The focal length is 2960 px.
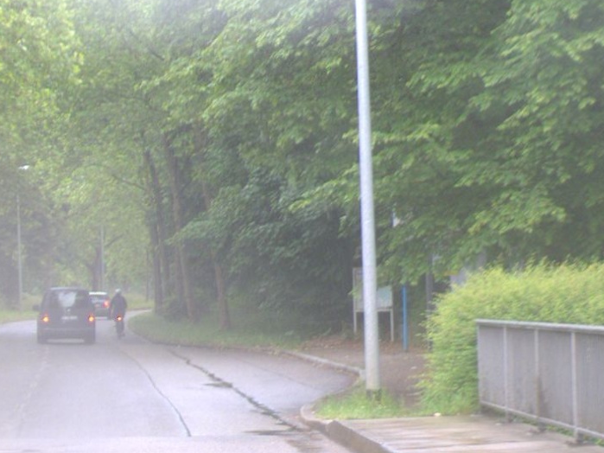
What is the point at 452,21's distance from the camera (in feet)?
129

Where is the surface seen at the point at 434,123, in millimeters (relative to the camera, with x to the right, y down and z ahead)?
(1714, -1336, 38558)

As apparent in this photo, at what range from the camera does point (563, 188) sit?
36.6 m

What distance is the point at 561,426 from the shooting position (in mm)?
26679

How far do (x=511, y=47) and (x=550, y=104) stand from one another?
2.69 meters

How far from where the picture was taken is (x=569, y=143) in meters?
36.6

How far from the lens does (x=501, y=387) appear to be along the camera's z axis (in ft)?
104

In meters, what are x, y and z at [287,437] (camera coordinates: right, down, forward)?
(-0.15, 2.18, 30.82)

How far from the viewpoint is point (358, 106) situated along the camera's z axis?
38804 mm

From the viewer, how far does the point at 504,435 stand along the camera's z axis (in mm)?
25931

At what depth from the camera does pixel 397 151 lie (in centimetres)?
3455

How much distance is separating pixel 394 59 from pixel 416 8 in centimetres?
178

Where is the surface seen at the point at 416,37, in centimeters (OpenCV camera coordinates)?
(156, -256, 4051)

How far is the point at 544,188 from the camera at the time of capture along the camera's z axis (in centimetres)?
3668

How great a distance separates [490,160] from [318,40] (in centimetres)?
276
